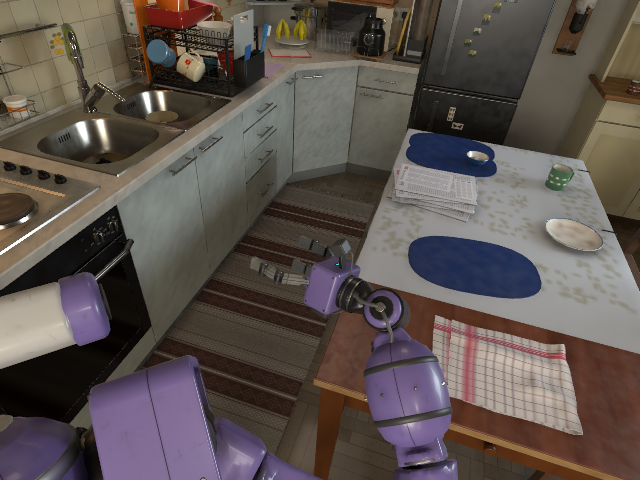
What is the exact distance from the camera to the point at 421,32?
2612mm

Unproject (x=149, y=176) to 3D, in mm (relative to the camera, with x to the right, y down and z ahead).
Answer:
(-581, -217, 1389)

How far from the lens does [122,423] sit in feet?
1.39

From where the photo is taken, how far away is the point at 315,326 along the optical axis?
2.00 m

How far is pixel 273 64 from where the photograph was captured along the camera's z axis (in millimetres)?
2411

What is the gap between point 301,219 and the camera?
106.30 inches

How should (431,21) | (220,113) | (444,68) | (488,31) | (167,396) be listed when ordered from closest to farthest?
(167,396), (220,113), (488,31), (444,68), (431,21)

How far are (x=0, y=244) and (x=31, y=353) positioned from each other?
2.639 feet

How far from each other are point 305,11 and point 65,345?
2.98 m

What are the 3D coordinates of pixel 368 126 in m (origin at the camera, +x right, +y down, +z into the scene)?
(0.348, -0.815, 2.927)

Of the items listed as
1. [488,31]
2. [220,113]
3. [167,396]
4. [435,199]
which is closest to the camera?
[167,396]

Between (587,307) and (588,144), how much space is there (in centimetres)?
194.3

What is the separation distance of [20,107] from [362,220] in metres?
1.90

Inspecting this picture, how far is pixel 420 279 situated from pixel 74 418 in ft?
4.01

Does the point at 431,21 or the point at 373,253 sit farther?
the point at 431,21

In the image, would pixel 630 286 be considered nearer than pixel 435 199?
Yes

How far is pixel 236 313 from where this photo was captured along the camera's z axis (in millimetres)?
2031

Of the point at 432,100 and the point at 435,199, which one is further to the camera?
the point at 432,100

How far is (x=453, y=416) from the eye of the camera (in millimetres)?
890

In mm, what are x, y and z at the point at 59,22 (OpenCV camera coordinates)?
(-1037, -866, 1622)

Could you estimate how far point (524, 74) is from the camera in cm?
240.0

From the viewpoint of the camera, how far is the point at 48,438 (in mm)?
409

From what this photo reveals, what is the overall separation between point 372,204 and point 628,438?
215.5 cm
